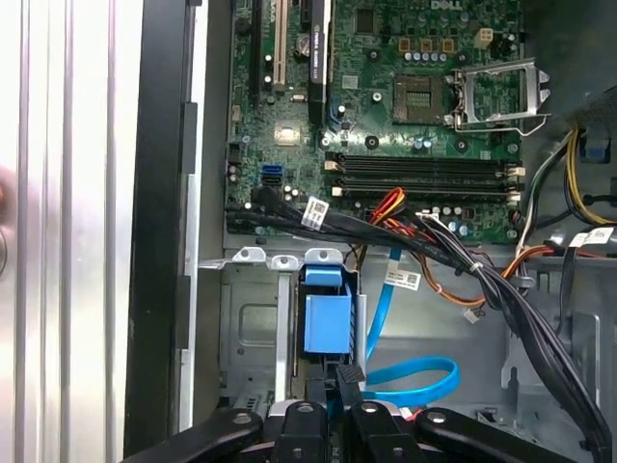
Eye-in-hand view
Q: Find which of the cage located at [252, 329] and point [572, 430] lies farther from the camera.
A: I think the cage located at [252, 329].
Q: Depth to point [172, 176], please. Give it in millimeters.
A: I'd estimate 162 millimeters.
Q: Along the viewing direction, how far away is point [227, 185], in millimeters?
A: Looks like 318 millimeters.
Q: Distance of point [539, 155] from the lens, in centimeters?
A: 32.8 centimeters from the camera.
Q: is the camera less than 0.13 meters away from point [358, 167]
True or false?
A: false
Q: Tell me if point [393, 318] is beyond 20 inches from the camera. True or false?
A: false
